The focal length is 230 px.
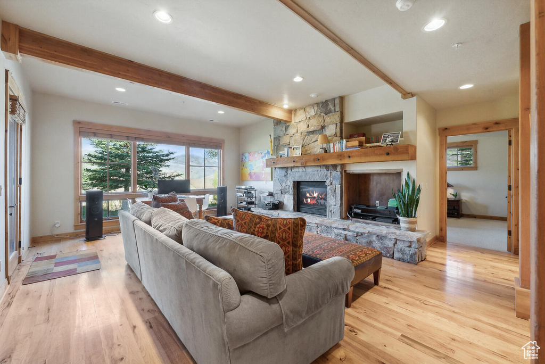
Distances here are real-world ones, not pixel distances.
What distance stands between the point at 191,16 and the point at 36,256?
3942 millimetres

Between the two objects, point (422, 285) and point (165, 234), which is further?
point (422, 285)

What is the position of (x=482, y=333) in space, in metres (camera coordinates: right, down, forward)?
(1.56, 1.13, 1.73)

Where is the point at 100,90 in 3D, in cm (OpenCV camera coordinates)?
(-297, -159, 402)

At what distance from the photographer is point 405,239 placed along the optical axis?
3.11 m

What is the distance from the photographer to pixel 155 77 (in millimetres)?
3086

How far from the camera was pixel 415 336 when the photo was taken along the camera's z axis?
170 cm

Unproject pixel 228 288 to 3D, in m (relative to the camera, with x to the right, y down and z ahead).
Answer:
(-0.19, 0.47, 1.03)

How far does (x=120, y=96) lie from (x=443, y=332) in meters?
5.53

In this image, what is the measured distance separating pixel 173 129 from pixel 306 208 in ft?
12.4

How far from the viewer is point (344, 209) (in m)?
4.18

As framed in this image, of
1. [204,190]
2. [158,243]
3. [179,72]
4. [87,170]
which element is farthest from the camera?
[204,190]

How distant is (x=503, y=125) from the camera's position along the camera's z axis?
12.0 feet

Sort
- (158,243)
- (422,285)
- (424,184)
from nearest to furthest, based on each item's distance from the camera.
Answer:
(158,243), (422,285), (424,184)

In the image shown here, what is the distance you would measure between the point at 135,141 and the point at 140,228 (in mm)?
3869

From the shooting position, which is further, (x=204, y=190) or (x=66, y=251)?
(x=204, y=190)

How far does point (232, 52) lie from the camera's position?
2.66 m

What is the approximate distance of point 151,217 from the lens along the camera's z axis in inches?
91.3

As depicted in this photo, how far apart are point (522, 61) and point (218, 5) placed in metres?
2.58

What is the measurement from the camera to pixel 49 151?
4.27m

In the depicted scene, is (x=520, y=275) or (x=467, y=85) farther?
(x=467, y=85)

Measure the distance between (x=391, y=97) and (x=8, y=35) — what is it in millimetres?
4610

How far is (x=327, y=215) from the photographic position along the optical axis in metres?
4.42
